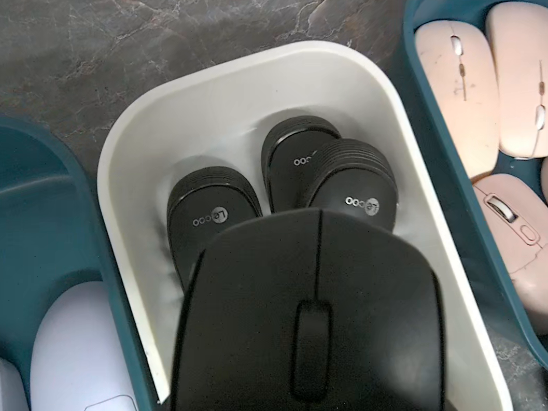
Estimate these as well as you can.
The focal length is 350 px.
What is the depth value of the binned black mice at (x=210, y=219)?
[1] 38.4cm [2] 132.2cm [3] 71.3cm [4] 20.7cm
[4] 20.7cm
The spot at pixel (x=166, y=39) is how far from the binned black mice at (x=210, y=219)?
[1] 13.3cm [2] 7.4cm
[1] 13.3cm
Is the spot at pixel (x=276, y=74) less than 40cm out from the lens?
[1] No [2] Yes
[2] Yes
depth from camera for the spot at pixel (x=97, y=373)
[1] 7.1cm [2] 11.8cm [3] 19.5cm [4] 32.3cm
[3] 19.5cm
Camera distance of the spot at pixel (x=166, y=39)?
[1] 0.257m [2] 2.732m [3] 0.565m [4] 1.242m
[1] 0.257m
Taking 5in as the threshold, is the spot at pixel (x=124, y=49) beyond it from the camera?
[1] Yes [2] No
[1] Yes
